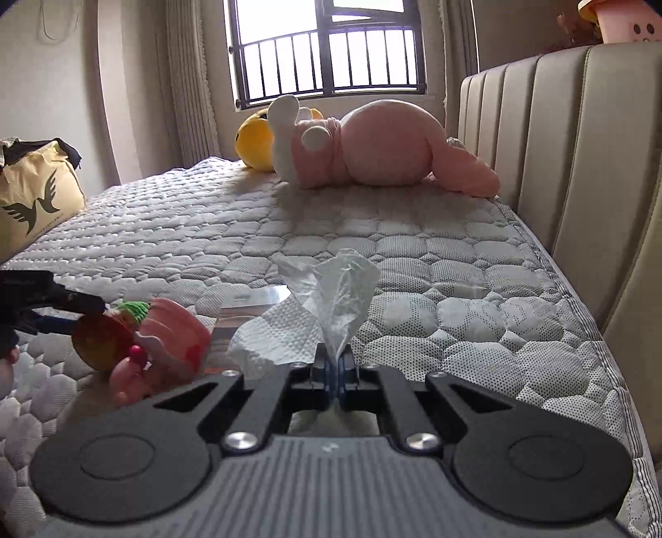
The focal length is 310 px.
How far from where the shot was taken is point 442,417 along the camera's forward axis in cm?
7.0

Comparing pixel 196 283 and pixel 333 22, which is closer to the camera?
pixel 196 283

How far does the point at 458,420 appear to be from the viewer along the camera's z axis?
6.1 centimetres

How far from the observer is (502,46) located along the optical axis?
804mm

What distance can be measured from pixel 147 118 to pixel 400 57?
1.81 metres

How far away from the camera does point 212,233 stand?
0.55m

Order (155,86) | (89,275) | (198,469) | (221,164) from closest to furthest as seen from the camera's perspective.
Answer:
(198,469) → (89,275) → (221,164) → (155,86)

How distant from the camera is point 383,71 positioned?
1.69m

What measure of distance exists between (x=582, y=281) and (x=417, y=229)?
0.862 ft

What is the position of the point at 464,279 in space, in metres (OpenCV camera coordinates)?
(0.156, 0.001, 0.339)

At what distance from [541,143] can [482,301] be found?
0.34 metres

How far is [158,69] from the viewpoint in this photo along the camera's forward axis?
65.52 inches

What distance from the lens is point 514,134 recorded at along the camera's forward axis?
518 mm

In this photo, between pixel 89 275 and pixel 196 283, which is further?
pixel 89 275

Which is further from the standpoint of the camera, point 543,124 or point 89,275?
point 89,275

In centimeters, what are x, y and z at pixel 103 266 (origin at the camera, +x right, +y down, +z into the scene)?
(-45.3, -2.6, 49.1)

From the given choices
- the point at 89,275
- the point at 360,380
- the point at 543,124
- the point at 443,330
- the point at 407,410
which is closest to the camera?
the point at 407,410

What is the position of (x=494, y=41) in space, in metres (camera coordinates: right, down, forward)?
(0.639, -0.935, 0.805)

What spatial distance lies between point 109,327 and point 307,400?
0.25m

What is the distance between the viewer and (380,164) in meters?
0.60

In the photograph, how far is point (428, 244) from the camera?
41.5cm

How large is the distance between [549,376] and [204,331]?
30.1 cm

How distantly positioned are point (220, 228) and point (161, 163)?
6.263ft
